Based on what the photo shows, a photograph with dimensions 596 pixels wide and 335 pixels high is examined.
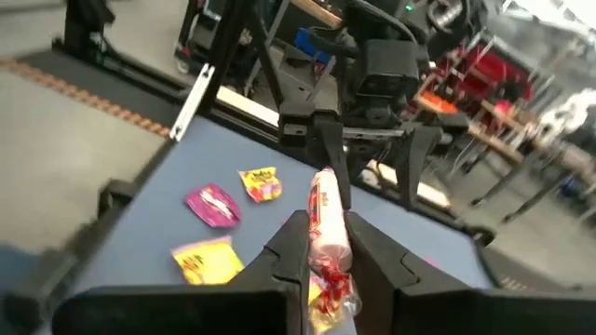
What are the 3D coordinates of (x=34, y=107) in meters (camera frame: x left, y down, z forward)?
(1.273, -0.293, 1.423)

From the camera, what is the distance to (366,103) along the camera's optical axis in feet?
0.948

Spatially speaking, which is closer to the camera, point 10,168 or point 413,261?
point 413,261

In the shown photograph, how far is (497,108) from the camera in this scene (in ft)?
12.035

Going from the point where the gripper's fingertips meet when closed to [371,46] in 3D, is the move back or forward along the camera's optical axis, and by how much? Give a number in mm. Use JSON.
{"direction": "forward", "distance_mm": 151}

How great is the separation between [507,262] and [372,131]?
128.35 inches

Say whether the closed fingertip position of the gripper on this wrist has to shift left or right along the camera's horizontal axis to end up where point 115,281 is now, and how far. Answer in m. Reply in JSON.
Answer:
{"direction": "left", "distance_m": 0.199}

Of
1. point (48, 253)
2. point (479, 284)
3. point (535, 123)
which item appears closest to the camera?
point (48, 253)

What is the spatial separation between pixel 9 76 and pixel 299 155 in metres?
1.737

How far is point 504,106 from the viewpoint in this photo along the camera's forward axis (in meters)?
3.779

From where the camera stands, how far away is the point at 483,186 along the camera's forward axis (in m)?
4.144

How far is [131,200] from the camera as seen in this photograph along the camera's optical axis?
1.255 ft

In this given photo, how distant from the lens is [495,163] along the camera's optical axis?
12.598 feet

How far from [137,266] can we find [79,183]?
1.182 metres

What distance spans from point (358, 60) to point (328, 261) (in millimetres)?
235

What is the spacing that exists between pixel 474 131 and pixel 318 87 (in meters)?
1.728

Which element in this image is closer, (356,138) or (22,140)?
(356,138)

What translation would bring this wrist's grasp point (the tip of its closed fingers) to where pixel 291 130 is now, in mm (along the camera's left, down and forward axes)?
(21, -56, 186)

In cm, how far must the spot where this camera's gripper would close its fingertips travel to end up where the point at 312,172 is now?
54.3

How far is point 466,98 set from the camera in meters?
3.681

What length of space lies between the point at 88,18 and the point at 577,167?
443.0 centimetres

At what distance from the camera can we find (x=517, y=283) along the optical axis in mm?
2585

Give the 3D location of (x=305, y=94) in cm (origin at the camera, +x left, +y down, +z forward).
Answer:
(-4.6, -78.7, 319.2)

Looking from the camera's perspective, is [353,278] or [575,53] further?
[575,53]

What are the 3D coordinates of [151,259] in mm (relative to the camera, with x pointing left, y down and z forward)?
(170, 102, 339)

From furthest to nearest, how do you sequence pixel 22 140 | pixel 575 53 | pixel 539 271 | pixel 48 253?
pixel 575 53, pixel 539 271, pixel 22 140, pixel 48 253

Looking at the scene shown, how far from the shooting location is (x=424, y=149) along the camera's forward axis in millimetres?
278
